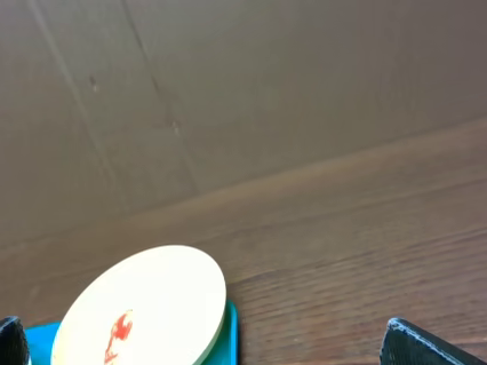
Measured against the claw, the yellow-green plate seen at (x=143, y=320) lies left.
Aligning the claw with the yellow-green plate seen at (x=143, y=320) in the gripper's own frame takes 6.3 centimetres left and 19.8 centimetres down.
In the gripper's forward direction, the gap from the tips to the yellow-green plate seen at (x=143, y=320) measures 22.7 centimetres.
